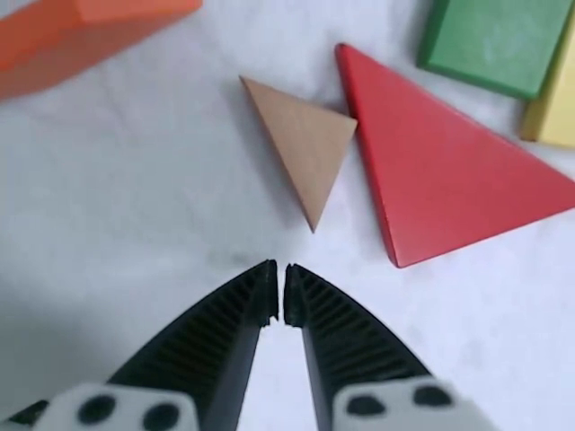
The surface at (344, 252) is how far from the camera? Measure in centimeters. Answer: 13.5
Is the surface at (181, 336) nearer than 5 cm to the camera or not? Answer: No.
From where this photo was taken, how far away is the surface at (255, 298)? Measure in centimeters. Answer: 11.1
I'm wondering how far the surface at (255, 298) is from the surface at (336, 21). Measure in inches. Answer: 3.2
